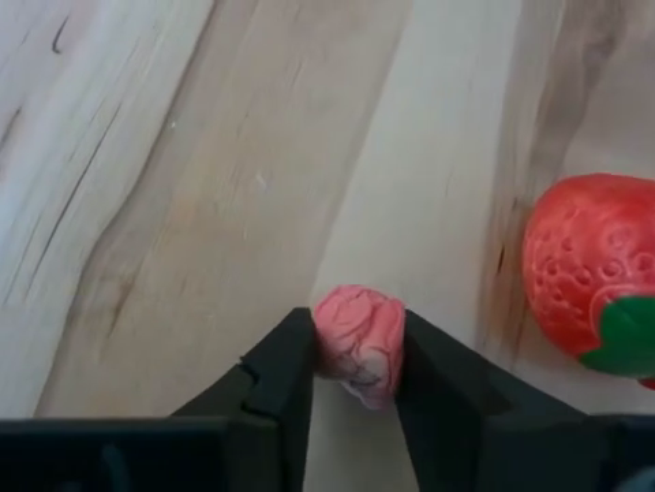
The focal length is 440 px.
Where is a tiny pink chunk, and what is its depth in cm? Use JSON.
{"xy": [358, 316], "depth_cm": 9.2}
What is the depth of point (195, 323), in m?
0.111
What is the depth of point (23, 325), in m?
0.110
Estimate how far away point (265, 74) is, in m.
0.126
